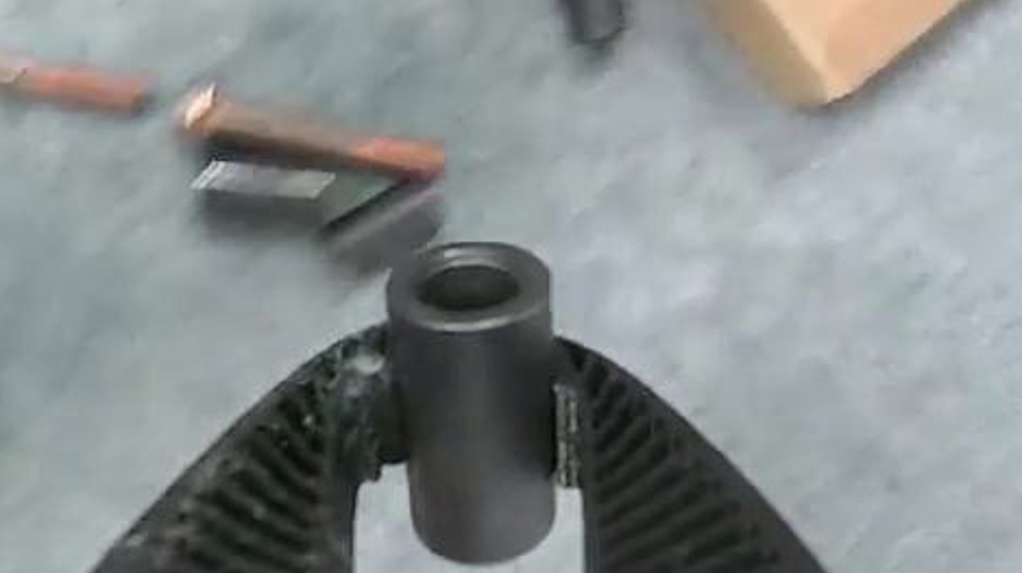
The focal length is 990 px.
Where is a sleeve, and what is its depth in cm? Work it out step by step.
Location: (473, 441)
Endpoints: (460, 243), (507, 558)
Size in the image = sqrt((507 - 460)**2 + (558 - 243)**2) = 318 px
True size ~ 4.2 cm
Depth = focal length * true size / size in the image = 990 * 4.2 / 318 = 13.1 cm
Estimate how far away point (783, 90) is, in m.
0.316
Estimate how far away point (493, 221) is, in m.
0.304
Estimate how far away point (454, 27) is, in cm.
29.7
